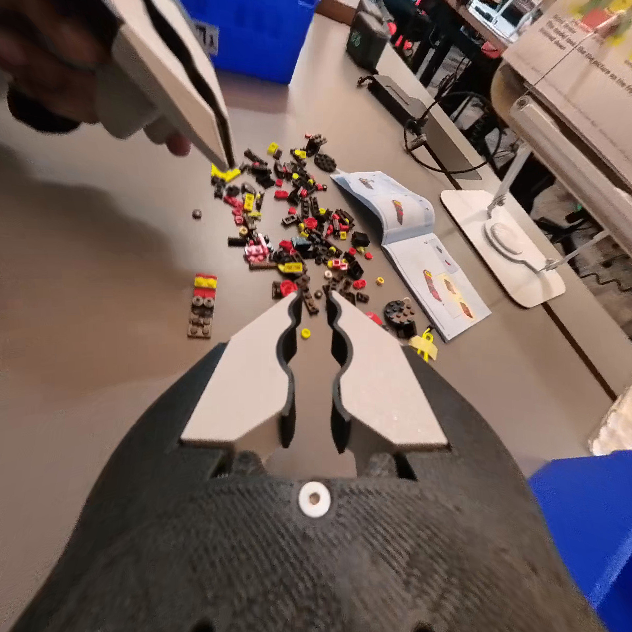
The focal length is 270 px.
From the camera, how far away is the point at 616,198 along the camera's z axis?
260 millimetres

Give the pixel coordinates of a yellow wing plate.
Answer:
[223, 175]

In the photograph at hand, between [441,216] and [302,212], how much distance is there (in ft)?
0.790

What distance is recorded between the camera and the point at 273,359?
0.087m

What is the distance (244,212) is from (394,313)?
0.612ft

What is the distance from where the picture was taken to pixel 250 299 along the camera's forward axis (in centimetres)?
23.0

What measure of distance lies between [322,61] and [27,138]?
512 mm

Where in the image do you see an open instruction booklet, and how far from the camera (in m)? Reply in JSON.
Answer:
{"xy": [410, 239], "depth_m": 0.345}

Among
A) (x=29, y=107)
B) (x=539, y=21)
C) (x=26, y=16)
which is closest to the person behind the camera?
(x=26, y=16)

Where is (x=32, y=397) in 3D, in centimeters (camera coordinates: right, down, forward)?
(-16.3, 4.7, 15.2)

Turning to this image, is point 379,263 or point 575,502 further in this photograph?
point 379,263

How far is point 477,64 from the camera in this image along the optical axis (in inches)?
60.31

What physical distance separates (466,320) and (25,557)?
0.386 m

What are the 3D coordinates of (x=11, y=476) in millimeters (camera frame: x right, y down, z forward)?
(-156, 82, 136)

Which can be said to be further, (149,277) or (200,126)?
(149,277)

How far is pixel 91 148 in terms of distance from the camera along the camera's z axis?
241mm

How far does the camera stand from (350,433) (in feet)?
0.236

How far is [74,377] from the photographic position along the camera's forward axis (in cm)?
16.3

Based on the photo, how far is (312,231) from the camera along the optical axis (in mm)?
286
